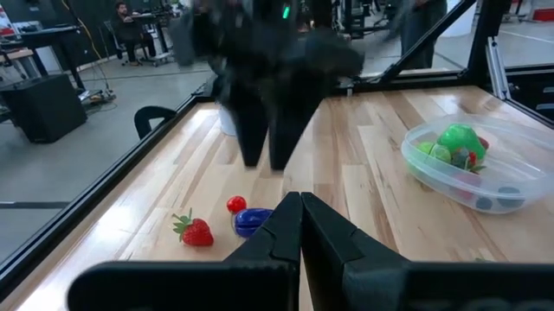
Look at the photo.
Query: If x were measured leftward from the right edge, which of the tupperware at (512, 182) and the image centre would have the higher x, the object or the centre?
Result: the centre
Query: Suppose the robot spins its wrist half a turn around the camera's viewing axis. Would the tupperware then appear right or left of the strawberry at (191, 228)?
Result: left
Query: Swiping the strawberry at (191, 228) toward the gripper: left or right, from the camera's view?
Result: right
